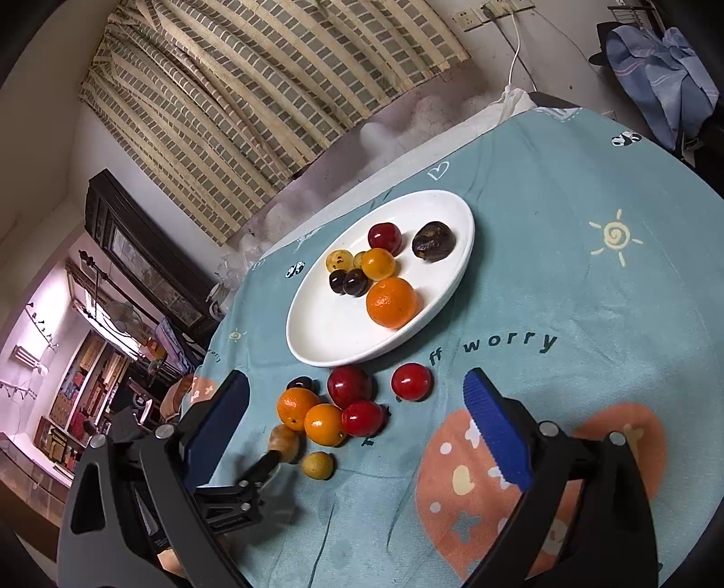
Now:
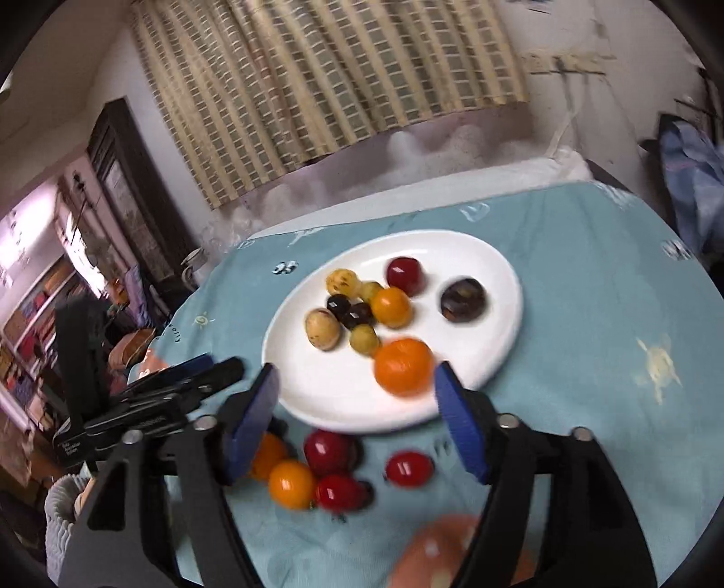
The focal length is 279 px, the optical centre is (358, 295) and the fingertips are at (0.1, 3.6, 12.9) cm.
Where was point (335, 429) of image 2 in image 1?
[347, 362]
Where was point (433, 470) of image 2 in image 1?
[430, 376]
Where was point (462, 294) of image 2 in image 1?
[428, 235]
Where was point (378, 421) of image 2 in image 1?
[378, 347]
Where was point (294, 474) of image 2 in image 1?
[323, 414]
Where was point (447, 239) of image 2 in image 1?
[414, 199]
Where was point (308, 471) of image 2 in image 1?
[335, 409]
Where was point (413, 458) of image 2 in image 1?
[410, 368]
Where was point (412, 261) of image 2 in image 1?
[387, 225]
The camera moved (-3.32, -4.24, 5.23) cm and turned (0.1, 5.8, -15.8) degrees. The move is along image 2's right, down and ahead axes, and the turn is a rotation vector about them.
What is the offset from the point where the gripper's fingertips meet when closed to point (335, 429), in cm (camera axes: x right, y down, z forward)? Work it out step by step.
Same point in image 1: (347, 362)
Lens distortion: too large to triangulate
Depth by eye ~ 17.3 cm
Right of the camera ~ -1.5 cm
Down from the camera ~ 9.1 cm
Offset = (right, down, depth) - fingertips = (-1.5, 9.1, 17.3) - (0.1, 3.6, 12.9) = (-1.6, 5.5, 4.4) cm
Between the fingers? no
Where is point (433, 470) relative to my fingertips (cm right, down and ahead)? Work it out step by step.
Same point in image 1: (430, 376)
Lens distortion: too large to triangulate
Depth by eye ~ 14.8 cm
Right of the camera ~ 4.8 cm
Down from the camera ~ 11.2 cm
Offset = (right, down, depth) - fingertips = (4.8, 11.2, 14.8) - (0.1, 3.6, 12.9) = (4.7, 7.6, 1.9) cm
Between the fingers? no
